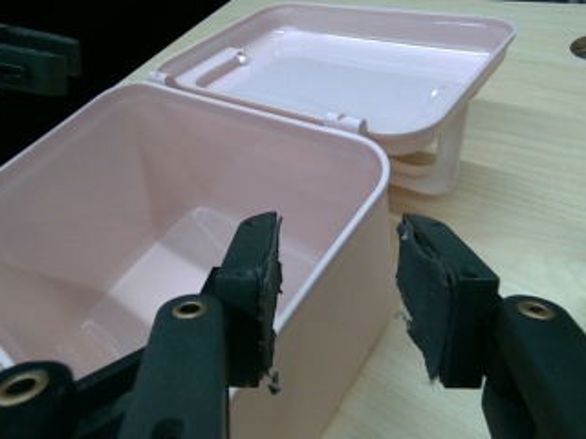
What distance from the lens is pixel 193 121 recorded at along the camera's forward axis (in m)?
0.263

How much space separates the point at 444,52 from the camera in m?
0.284

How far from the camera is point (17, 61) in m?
0.228

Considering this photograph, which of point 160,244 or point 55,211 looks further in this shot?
point 160,244

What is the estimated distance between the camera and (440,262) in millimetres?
76

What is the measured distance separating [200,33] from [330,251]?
1.916 ft

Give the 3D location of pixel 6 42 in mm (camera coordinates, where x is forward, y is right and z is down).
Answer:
(257, -182, -112)

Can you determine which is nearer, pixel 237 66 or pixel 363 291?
pixel 363 291

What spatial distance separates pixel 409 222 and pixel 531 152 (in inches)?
10.91

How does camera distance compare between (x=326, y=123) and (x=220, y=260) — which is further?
(x=220, y=260)

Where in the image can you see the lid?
[358, 74]

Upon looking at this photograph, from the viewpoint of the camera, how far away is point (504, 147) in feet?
1.059

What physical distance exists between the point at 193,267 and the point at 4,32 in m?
0.199

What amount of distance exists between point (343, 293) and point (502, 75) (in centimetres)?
33.1

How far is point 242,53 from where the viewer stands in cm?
33.1

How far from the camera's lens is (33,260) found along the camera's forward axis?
27.1cm

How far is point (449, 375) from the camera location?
74 mm

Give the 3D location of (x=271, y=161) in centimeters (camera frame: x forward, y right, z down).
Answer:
(23.9, -1.2, -3.5)
